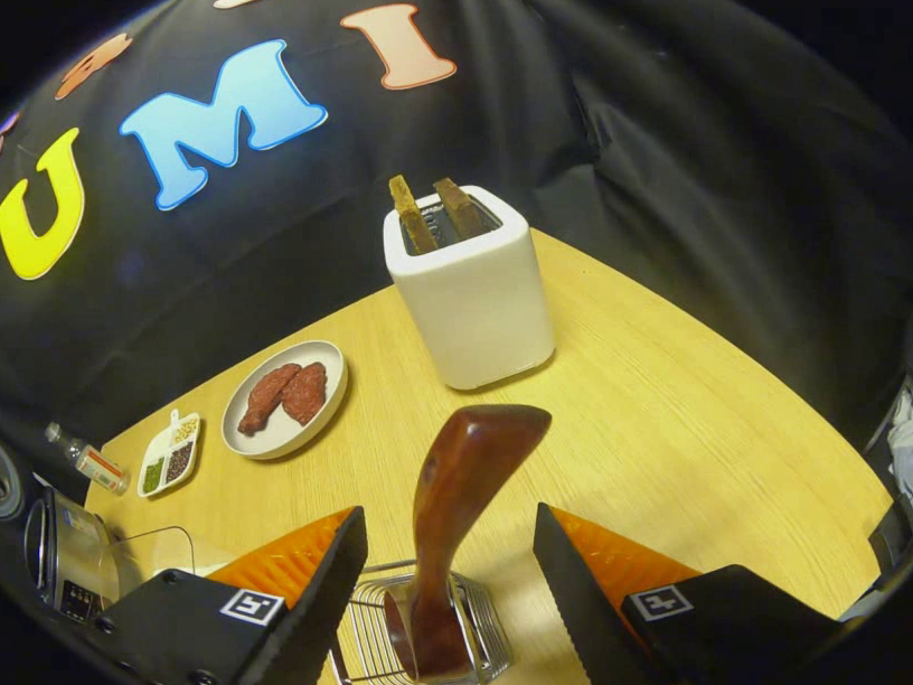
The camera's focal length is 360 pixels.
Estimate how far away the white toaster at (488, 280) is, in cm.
30.4
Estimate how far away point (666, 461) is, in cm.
24.4
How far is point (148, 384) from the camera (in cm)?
59.7
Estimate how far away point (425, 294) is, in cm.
28.4
